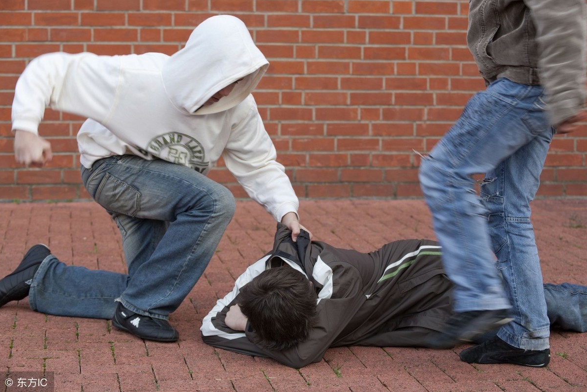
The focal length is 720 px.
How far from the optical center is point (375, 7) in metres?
6.39

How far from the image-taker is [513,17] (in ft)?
8.66

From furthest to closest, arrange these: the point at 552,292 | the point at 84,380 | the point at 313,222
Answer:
the point at 313,222, the point at 552,292, the point at 84,380

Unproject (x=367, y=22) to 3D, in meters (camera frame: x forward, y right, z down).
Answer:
(6.39, 0.66, -1.54)

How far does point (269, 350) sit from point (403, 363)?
22.6 inches

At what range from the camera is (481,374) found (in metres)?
2.92

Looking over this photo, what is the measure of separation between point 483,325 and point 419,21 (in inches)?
174

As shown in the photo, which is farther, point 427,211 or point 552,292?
point 427,211

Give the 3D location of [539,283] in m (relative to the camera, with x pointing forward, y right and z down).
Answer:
(2.94, 1.00, 0.36)

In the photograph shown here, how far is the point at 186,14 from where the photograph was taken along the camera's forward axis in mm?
6172

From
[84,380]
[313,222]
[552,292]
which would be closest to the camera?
[84,380]

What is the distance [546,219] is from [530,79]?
360 centimetres

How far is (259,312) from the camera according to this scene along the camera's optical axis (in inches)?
115

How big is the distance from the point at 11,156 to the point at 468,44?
177 inches

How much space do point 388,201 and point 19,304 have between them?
370 cm

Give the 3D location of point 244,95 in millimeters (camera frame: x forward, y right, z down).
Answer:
(3273, -225, -458)

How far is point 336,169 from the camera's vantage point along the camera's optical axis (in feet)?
21.5

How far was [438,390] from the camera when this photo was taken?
2.75 m

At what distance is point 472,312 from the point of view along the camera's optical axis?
2551 millimetres

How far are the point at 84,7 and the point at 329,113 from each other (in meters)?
2.29

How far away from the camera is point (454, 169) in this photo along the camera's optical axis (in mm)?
2625

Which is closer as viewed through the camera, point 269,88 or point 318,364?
point 318,364

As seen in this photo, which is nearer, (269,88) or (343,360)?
(343,360)
